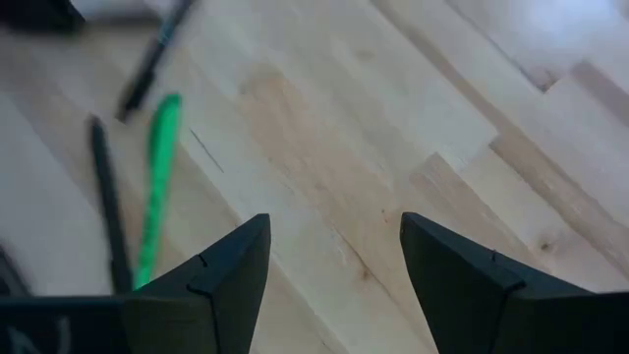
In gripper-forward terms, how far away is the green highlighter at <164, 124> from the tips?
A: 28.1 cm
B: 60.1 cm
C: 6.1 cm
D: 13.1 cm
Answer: D
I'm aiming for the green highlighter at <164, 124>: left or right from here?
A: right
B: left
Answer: B
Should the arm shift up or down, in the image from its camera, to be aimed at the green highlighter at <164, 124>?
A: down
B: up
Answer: B
